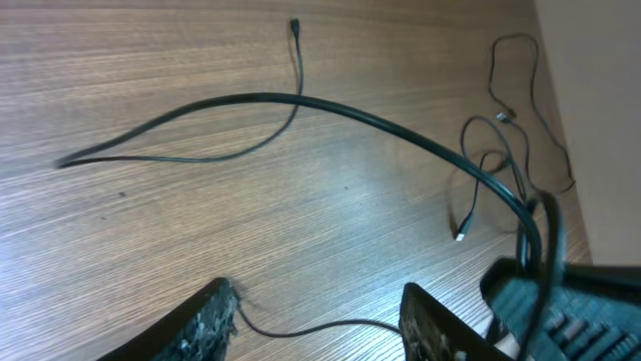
Of the pair the point at (70, 101) and the point at (267, 70), the one farther out is the point at (267, 70).
Of the pair the point at (226, 76) and the point at (476, 144), the one farther out is the point at (476, 144).
Of the pair the point at (535, 179) and the point at (31, 343), the one farther out is the point at (535, 179).
As the crow flies, the point at (267, 70) to the point at (118, 244) is 9.4 in.
Along the camera's viewing axis, the point at (118, 244) is 11.6 in out.
